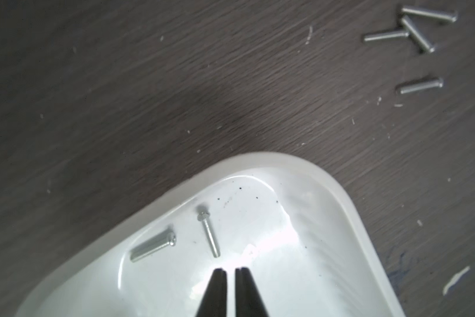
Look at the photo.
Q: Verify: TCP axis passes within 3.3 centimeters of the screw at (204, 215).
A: yes
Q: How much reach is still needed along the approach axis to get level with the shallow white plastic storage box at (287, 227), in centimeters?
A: Around 5.4 centimeters forward.
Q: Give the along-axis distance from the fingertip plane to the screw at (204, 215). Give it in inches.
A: I'd say 2.0 inches.
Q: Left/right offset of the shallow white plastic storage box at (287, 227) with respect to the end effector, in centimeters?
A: Estimate: 4.7 centimeters right.
